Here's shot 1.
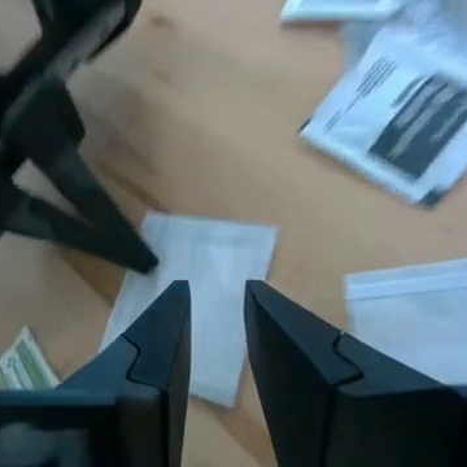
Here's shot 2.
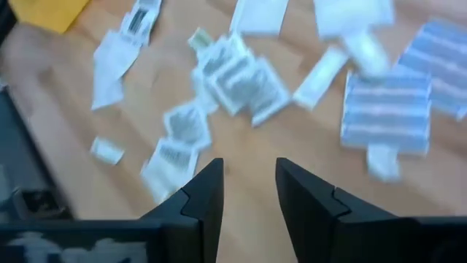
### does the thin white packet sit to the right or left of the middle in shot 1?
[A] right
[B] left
A

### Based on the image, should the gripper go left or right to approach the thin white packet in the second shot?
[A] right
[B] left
A

